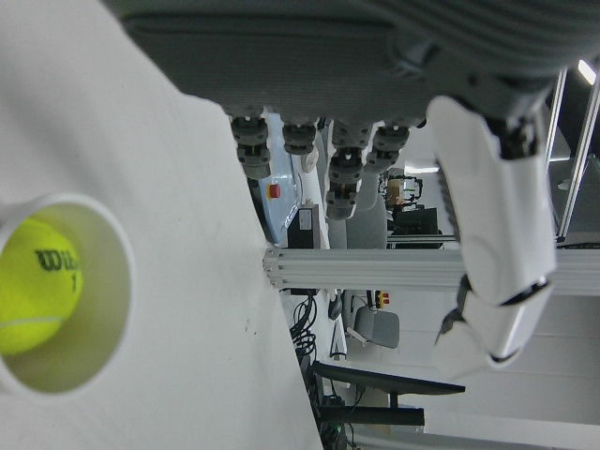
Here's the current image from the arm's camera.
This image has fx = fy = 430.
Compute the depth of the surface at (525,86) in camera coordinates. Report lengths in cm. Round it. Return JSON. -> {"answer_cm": 7}
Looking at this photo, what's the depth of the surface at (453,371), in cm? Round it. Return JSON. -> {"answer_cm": 19}
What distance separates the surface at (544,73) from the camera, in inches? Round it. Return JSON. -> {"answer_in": 3}
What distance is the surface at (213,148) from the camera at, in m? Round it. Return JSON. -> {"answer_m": 0.51}
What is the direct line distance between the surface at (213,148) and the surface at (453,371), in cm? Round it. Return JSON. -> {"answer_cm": 40}
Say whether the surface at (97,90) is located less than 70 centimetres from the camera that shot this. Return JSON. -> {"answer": true}
